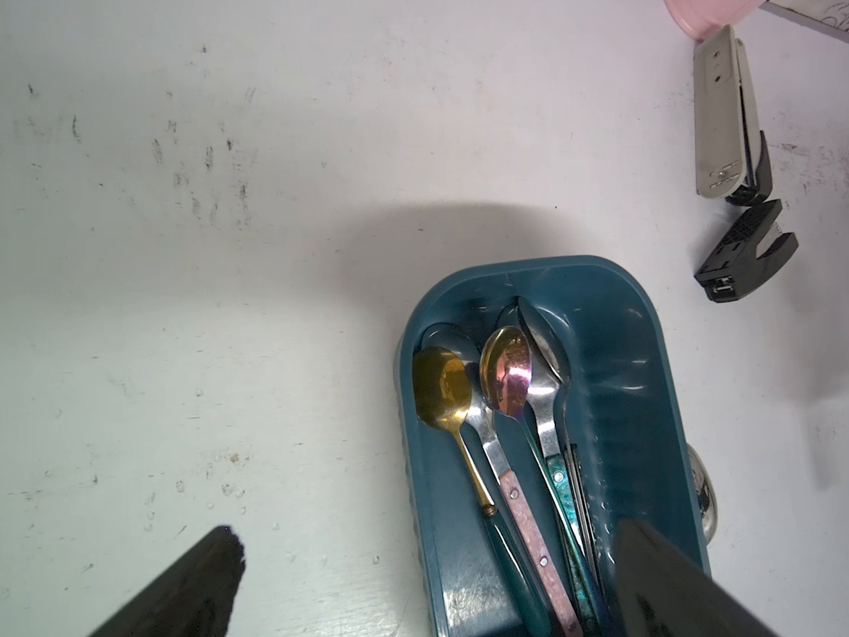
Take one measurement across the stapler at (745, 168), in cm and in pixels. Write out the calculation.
Physical size ≈ 22.2 cm
Opposite edges: (745, 51), (746, 294)
Apparent size = √((746 - 745)² + (294 - 51)²) = 243 px
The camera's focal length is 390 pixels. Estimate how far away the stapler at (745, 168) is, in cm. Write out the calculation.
Depth = focal length × physical size / apparent size = 390 × 22.2 / 243 = 35.6 cm
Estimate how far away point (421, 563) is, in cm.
23.9
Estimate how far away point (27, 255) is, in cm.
19.4
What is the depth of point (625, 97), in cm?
34.6
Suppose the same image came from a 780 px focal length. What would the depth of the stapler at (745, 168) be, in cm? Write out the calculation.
Depth = focal length × physical size / apparent size = 780 × 22.2 / 243 = 71.3 cm
